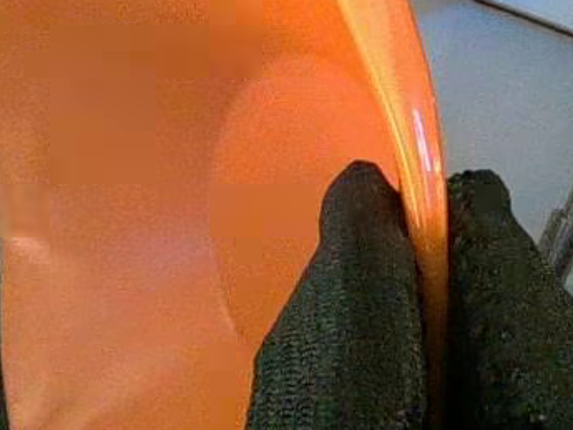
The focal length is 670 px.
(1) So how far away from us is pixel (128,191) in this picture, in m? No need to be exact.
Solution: I'd say 0.22m.
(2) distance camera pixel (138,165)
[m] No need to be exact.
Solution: Around 0.22m.
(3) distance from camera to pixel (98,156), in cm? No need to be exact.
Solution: Its depth is about 22cm.
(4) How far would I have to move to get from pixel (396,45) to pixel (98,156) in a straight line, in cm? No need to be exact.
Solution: That's roughly 16cm.
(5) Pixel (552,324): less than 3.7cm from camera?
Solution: No
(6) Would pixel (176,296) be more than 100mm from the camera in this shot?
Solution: Yes
